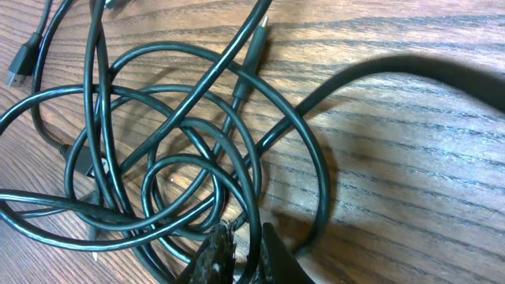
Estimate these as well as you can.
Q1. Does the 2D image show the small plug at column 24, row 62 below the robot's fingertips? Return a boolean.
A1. false

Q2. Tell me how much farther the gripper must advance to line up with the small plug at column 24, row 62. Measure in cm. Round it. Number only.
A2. 14

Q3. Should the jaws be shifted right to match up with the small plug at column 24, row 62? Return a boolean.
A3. false

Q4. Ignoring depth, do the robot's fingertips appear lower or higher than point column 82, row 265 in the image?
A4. higher

